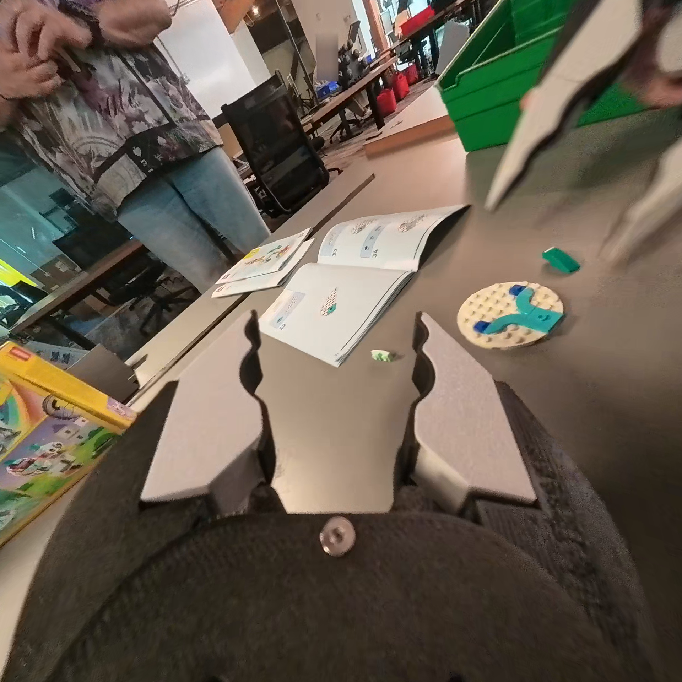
Can you tell how far the spot at pixel x=187, y=106 is from the camera? In centimetres, please. Round it. Format: JSON
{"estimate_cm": 84}
The spot at pixel x=422, y=367 and the spot at pixel x=5, y=605: which is further from the camera? Format: JSON
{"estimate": "spot at pixel x=5, y=605"}
From this vantage point, how far off is the spot at pixel x=18, y=452? In centimetres, please. Round it. Format: JSON
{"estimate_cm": 28}
What's the camera depth reading for the spot at pixel x=476, y=396? In centimetres, please. Round it. Format: JSON
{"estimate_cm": 8}
How far into the scene is the spot at pixel x=308, y=382, counting from the camera? In centimetres, please. Round it. Format: JSON
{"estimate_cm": 25}
Estimate depth: the spot at pixel x=291, y=288. In centimetres, please. Round it. Format: JSON
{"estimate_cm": 38}
what is distance between the spot at pixel x=422, y=367 and the spot at pixel x=291, y=288
In centimetres, please. Round it. Format: JSON
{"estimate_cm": 30}
